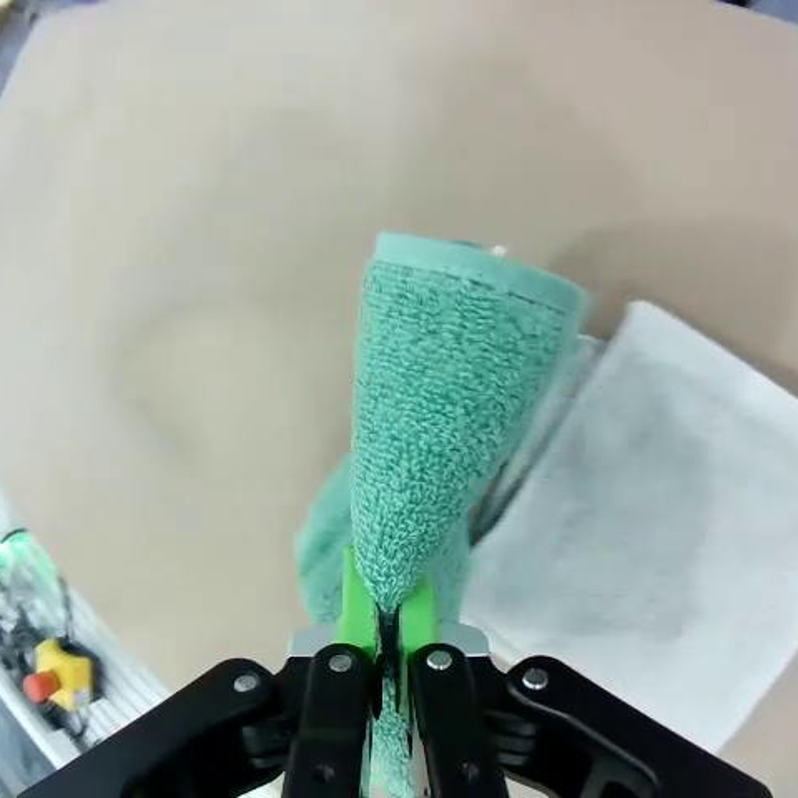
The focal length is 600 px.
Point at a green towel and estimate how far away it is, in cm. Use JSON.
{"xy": [467, 328], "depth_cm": 12.2}
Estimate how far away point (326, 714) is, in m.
0.09
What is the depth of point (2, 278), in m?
0.63
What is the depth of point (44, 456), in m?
0.54
